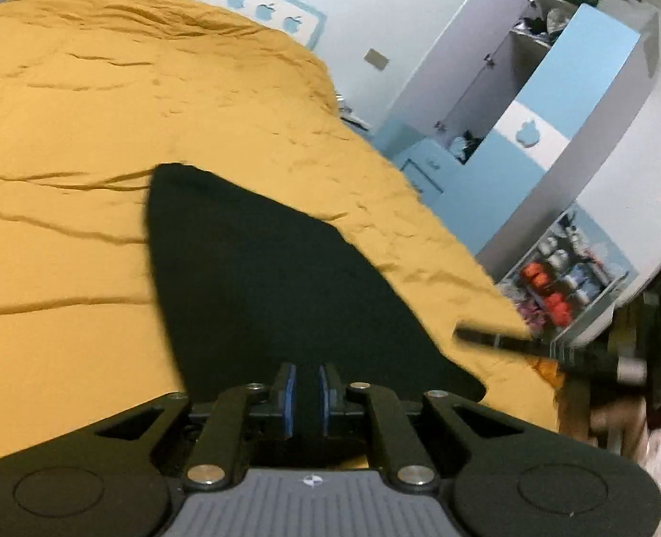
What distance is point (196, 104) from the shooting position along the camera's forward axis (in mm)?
806

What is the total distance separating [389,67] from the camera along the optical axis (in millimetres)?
2193

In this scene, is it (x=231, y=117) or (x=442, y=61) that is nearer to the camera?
(x=231, y=117)

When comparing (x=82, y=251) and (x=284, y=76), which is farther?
(x=284, y=76)

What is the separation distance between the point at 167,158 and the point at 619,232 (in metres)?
2.214

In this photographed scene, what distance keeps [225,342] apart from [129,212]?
0.216m

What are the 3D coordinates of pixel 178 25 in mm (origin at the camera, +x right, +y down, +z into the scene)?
(-656, -1098, 1251)

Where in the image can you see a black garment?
[262,282]

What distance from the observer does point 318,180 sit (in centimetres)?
77.0

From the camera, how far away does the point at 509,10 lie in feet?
5.397

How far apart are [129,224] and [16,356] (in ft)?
0.704

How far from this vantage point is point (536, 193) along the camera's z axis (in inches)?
63.90

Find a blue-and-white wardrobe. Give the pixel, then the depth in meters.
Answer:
[540, 125], 1.541 meters

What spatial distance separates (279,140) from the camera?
0.864m

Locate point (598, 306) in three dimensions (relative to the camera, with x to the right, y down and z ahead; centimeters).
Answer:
(139.6, 17.2, 151.0)

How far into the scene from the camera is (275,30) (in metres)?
1.661

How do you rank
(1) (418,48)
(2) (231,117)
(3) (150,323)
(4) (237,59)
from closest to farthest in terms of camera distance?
1. (3) (150,323)
2. (2) (231,117)
3. (4) (237,59)
4. (1) (418,48)

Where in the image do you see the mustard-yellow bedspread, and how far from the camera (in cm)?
(47, 235), 29.1 cm

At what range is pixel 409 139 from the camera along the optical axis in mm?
2363

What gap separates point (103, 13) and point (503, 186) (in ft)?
6.759
